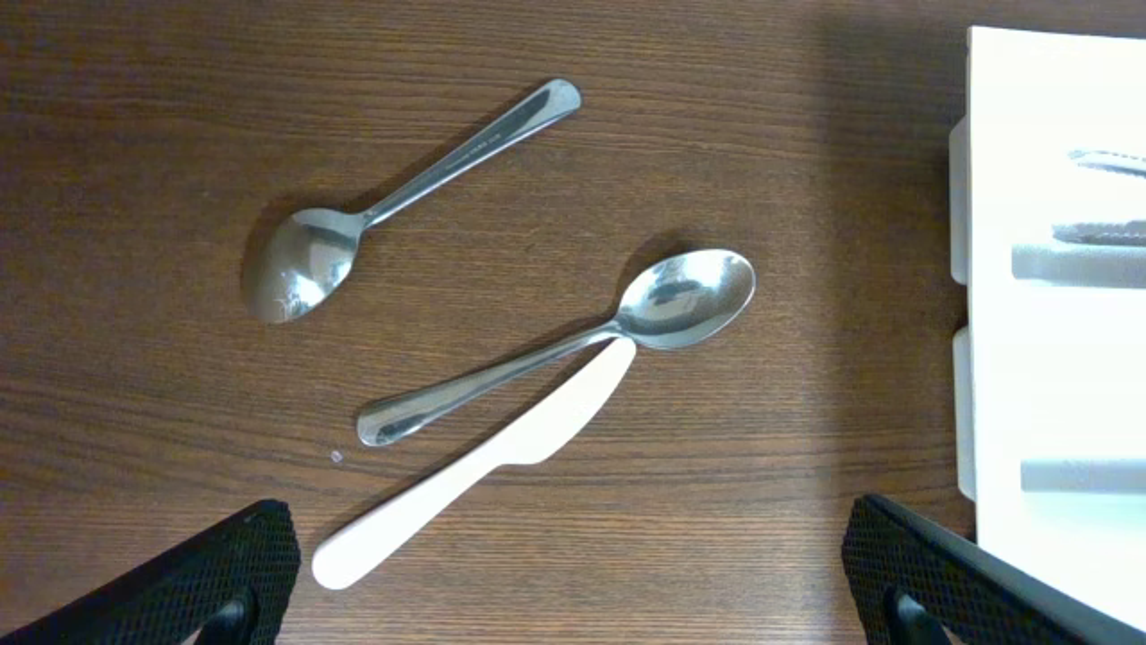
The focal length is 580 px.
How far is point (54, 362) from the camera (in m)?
0.268
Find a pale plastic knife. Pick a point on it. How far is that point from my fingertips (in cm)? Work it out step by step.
Where the fingertips would meet: at (569, 530), depth ≈ 9.5 cm
Pale plastic knife: at (355, 549), depth ≈ 26.3 cm
Ahead = object depth - fingertip depth = 26.3 - 9.5 = 16.8 cm
Right of the fingertips ≈ -9.9 cm
Down from the fingertips ≈ 6.8 cm
Total distance = sqrt(ahead^2 + right^2 + down^2) = sqrt(16.8^2 + (-9.9)^2 + 6.8^2) = 20.7 cm
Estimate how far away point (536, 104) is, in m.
0.287
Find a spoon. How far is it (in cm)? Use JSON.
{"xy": [690, 292], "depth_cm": 27.8}
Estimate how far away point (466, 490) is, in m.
0.268
